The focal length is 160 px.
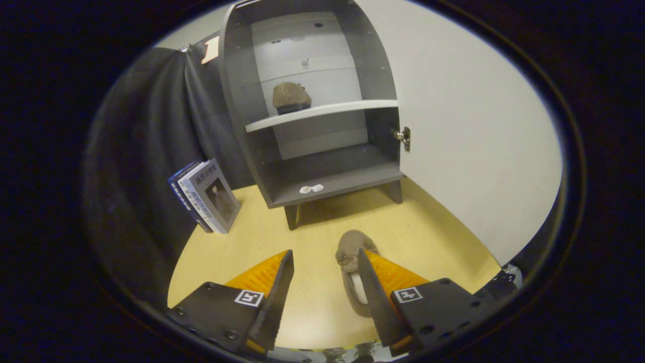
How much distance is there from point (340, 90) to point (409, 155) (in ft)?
1.229

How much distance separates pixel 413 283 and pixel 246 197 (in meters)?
0.712

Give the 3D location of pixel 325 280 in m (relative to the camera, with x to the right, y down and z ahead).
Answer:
(-0.003, 0.233, 0.312)

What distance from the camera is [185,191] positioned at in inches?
14.17

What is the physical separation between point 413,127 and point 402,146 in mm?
71

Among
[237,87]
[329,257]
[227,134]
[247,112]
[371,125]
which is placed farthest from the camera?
[227,134]

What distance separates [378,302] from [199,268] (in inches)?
21.58

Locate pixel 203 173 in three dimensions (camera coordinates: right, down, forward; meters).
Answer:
(-0.379, -0.051, 0.405)

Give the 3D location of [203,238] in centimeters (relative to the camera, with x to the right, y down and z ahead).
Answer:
(-44.9, 21.2, 45.2)

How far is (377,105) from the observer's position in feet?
0.912

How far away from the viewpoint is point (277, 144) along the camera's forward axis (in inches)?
22.48

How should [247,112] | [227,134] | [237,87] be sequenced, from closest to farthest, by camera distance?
[237,87] < [247,112] < [227,134]

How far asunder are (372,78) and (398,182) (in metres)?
0.373

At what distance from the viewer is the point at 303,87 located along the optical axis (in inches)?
18.21

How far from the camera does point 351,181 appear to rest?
404 mm

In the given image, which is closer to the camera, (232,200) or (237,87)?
(237,87)

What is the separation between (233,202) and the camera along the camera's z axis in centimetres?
55.5

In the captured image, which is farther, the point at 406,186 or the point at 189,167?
the point at 406,186

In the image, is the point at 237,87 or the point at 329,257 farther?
the point at 329,257

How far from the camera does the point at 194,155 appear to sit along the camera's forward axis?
63.5cm

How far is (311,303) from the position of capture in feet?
0.863

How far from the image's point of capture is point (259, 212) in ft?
1.834

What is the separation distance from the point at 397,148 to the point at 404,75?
0.759ft
